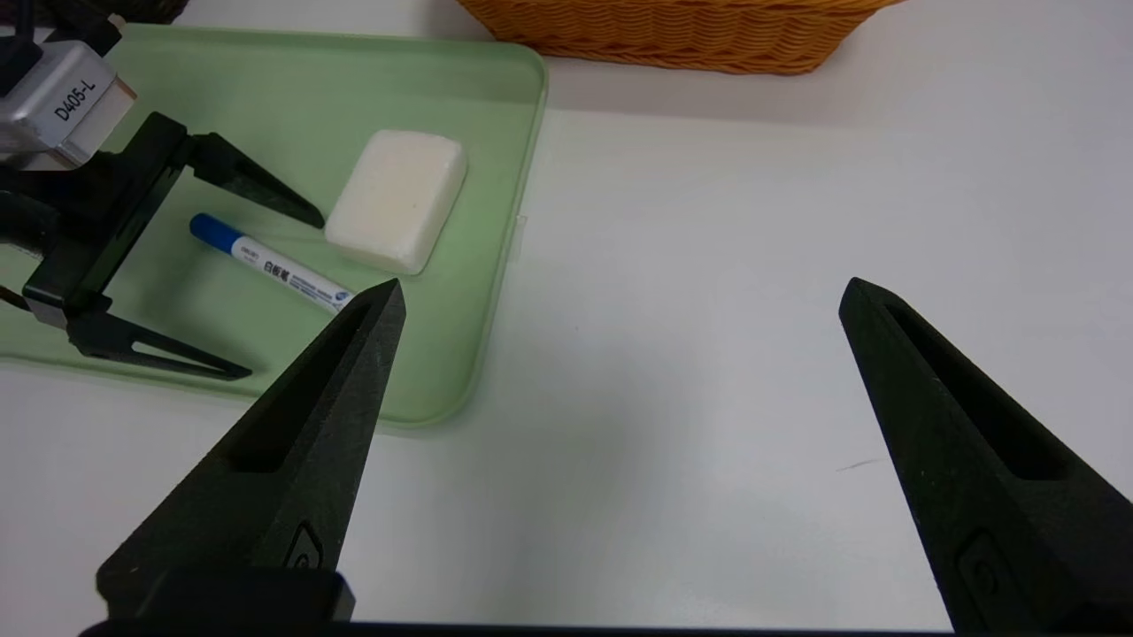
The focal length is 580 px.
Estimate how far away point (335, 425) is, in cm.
8.3
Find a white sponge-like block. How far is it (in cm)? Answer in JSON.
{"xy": [407, 178], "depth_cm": 33.6}
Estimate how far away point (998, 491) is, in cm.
6.9
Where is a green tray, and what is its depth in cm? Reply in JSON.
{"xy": [296, 94], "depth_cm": 40.8}
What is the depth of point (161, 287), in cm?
35.8
